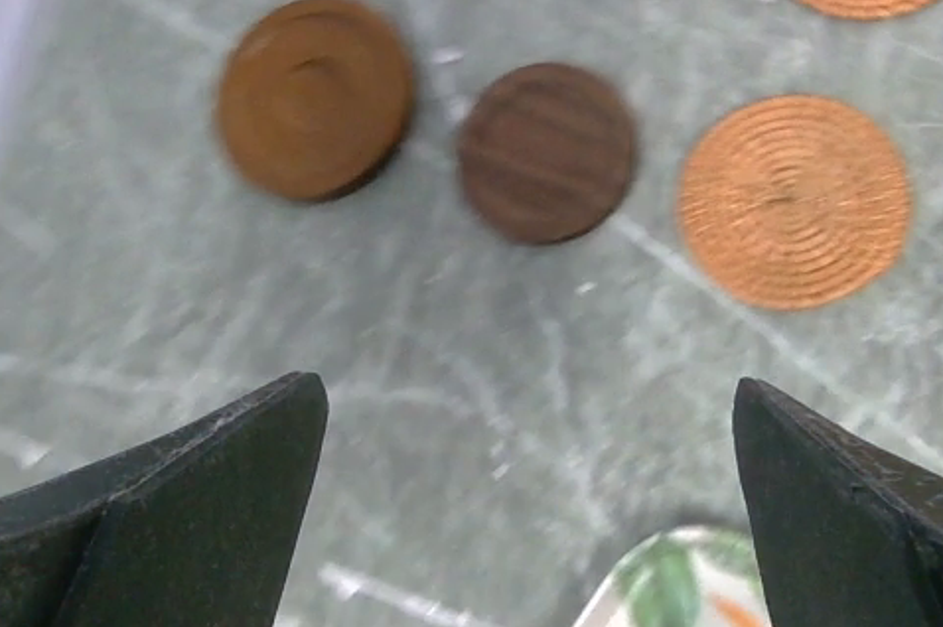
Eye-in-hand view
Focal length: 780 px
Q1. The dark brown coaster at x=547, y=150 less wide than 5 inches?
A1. yes

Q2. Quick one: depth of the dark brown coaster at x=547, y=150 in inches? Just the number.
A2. 14.5

